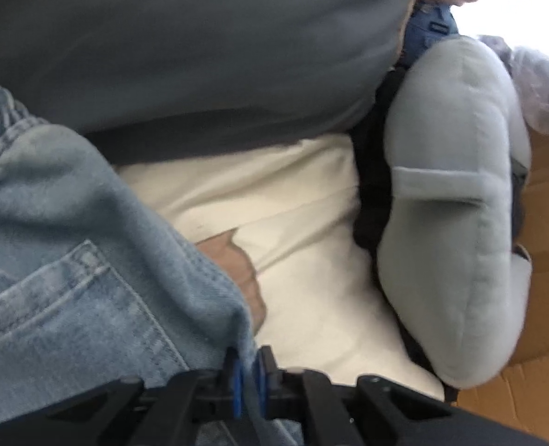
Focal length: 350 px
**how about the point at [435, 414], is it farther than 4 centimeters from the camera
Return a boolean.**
True

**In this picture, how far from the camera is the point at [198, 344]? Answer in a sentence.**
Relative to the camera, the point at [198, 344] sits at a depth of 13.0 centimeters.

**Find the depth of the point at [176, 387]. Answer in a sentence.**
The depth at the point at [176, 387] is 8.2 centimeters.

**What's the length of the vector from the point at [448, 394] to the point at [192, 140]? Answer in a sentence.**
The straight-line distance between the point at [448, 394] and the point at [192, 140] is 27.6 centimeters.

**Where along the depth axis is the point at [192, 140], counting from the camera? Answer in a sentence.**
From where the picture was taken, the point at [192, 140] is about 17.3 centimeters away.

